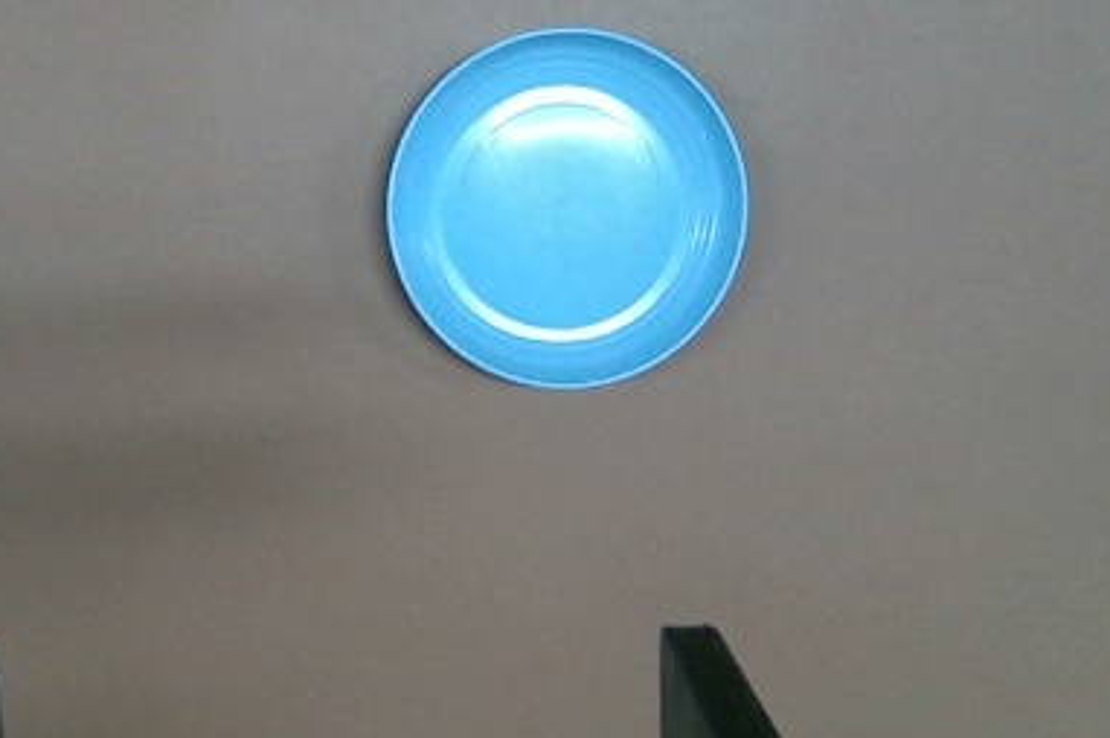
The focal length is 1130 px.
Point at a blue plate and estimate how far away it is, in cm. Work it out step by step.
Pixel: (565, 187)
Opposite edges: (387, 209), (745, 209)
Apparent span = 745 - 387 = 358 px
Physical span ~ 19.6 cm
Distance = focal length * physical span / apparent span = 1130 * 19.6 / 358 = 61.9 cm
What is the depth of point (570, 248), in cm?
63.3
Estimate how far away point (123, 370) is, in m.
0.64
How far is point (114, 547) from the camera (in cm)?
64.8
